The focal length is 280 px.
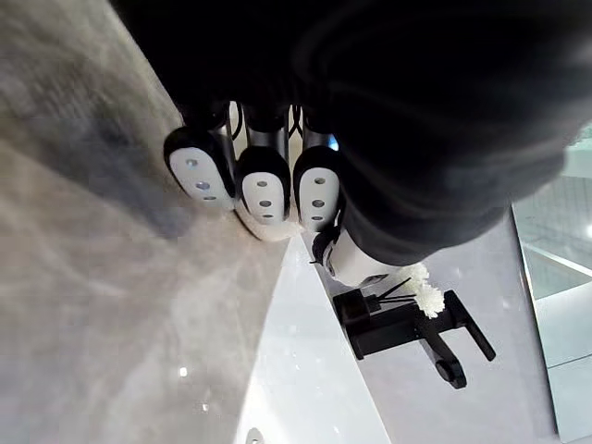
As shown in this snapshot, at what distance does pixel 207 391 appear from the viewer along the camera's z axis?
0.259ft

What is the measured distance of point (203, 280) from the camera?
0.091 metres

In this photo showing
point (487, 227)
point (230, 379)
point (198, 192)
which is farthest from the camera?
point (198, 192)

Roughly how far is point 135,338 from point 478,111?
105 mm

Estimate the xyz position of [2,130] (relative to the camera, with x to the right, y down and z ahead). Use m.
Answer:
(-0.077, -0.026, 0.070)

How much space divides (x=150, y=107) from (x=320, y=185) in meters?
0.087

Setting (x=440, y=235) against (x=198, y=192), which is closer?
(x=440, y=235)

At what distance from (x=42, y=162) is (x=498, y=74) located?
0.352 feet

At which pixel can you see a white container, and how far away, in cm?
(362,267), 9.8 cm

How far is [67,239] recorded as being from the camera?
3.06 inches

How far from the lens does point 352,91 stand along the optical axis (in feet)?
0.183

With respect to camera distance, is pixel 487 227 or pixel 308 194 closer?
pixel 487 227

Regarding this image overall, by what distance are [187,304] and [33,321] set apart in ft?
0.111

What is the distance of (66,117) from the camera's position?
0.284ft

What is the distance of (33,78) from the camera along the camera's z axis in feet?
0.262

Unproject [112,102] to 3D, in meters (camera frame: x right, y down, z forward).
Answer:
(-0.072, -0.049, 0.105)

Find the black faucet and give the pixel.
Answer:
[407,328]

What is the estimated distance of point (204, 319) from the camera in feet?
0.290

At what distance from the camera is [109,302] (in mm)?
84
